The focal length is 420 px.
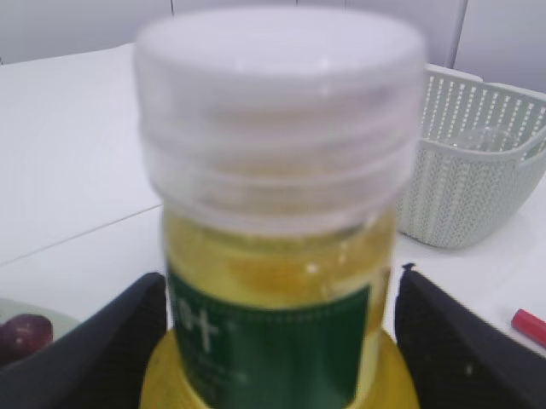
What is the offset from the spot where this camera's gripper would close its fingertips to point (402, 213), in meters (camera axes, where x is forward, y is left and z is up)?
(0.207, -0.098, 0.014)

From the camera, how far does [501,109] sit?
379mm

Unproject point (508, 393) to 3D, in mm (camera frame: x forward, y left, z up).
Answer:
(66, -37, -32)

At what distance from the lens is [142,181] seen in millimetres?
421

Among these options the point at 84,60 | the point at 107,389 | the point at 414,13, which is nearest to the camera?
the point at 107,389

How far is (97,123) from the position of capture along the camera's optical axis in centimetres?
54.1

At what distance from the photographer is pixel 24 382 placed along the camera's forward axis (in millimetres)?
68

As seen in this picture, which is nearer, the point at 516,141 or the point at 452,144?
the point at 516,141

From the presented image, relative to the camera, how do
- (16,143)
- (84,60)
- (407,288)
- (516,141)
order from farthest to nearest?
(84,60), (16,143), (516,141), (407,288)

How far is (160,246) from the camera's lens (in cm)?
33.6

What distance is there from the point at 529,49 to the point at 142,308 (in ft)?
2.628

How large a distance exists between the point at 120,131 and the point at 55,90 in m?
0.202

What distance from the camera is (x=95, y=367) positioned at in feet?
0.253

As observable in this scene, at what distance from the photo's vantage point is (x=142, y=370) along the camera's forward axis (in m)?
0.101

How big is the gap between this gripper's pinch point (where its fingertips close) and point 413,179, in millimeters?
212

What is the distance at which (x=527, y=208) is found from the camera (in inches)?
15.03

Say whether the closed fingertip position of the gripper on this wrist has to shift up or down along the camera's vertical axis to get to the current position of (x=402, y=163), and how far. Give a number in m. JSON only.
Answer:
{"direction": "up", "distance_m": 0.053}

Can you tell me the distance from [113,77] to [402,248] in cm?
56.3

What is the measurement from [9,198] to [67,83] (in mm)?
341

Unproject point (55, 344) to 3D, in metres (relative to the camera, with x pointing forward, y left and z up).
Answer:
(0.081, 0.042, -0.030)

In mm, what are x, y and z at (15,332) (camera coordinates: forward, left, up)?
(156, 95, -52)

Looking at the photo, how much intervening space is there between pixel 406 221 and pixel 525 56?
55.6 centimetres

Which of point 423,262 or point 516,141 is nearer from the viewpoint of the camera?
point 423,262

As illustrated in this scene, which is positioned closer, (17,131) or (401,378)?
(401,378)

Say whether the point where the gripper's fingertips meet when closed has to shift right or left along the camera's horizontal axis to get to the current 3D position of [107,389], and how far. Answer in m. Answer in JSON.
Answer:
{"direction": "left", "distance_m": 0.035}

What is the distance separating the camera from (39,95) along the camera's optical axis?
2.041 feet

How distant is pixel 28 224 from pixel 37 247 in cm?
3.6
